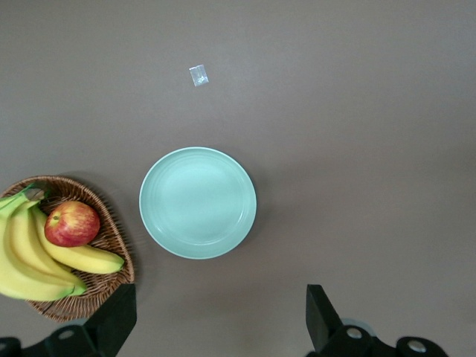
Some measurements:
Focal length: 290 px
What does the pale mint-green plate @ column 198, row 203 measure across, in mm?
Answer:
That'd be about 200mm.
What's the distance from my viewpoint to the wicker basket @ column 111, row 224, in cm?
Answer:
I'd say 48cm.
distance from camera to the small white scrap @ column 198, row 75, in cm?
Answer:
47cm from the camera.
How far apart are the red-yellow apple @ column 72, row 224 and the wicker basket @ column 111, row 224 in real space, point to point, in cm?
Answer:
Just about 6cm.
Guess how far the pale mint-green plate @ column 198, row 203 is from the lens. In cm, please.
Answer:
Somewhere near 51cm.
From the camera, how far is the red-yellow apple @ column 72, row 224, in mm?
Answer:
The depth is 437mm.
